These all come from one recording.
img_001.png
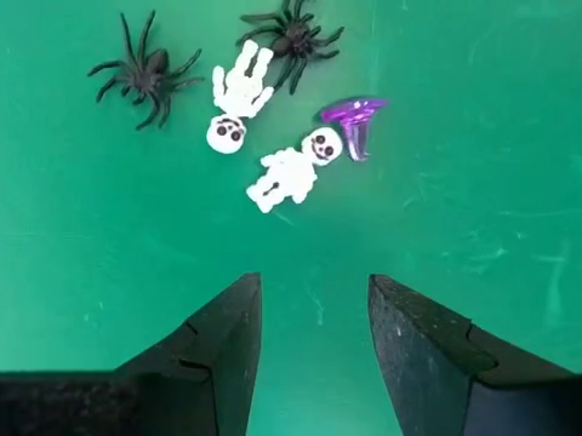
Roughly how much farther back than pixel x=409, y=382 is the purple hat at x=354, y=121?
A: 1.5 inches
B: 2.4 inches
B
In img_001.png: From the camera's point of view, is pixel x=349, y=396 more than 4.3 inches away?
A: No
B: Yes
B
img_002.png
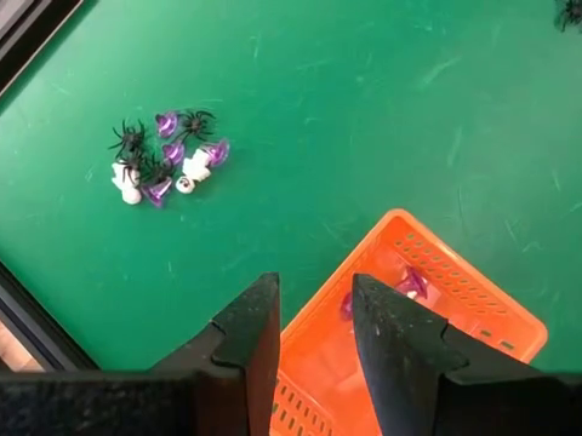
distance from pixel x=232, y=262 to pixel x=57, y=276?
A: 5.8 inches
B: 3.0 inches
A
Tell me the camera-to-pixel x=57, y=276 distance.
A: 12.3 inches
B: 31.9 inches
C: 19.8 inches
A
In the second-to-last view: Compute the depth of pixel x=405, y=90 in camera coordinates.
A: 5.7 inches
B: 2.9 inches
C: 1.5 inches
A
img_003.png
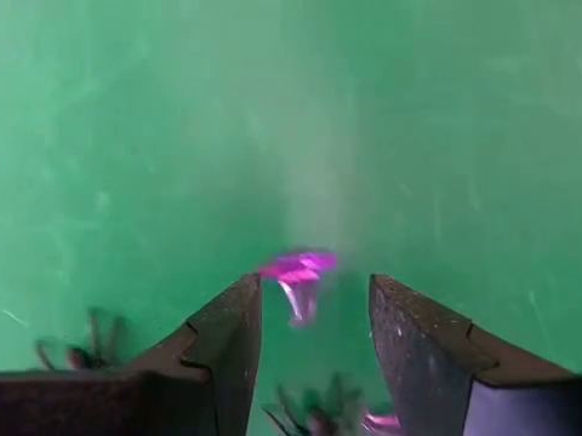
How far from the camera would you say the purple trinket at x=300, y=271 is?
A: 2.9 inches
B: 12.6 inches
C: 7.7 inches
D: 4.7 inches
D
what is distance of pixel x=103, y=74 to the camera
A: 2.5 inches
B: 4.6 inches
B
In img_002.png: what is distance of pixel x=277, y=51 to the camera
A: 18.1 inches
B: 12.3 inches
B
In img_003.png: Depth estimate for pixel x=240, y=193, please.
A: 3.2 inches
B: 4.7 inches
B
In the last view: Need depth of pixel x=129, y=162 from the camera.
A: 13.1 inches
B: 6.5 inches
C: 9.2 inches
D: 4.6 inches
D
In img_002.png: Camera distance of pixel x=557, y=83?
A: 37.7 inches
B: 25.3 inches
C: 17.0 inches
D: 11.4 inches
D
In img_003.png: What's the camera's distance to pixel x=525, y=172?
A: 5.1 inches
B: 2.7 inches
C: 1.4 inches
A
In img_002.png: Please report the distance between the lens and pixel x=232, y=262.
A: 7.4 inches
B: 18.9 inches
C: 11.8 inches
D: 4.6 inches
C
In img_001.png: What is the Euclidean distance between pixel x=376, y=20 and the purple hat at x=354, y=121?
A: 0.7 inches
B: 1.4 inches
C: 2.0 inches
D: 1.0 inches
B
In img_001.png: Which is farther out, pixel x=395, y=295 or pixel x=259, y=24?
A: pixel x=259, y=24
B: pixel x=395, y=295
A
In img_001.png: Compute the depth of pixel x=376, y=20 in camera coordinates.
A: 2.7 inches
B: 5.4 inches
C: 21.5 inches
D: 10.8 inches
B
